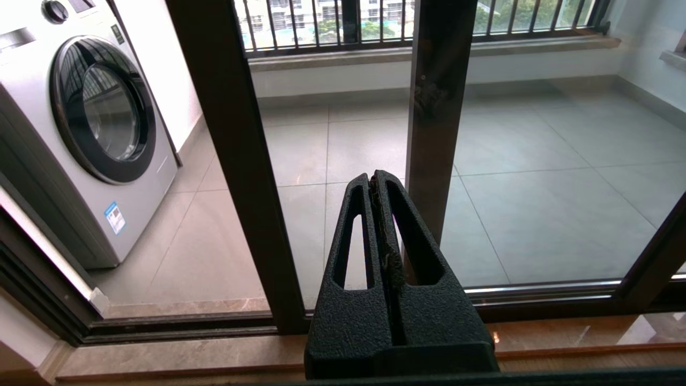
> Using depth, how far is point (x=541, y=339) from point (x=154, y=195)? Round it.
The distance is about 159 centimetres.
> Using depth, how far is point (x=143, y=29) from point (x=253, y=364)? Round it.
The distance is about 160 centimetres.
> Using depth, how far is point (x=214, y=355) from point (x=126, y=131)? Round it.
The distance is about 96 centimetres.
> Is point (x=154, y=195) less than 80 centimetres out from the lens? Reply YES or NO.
NO
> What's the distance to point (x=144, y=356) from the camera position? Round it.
Somewhere near 101 centimetres.
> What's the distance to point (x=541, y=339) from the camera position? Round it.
Looks like 103 centimetres.
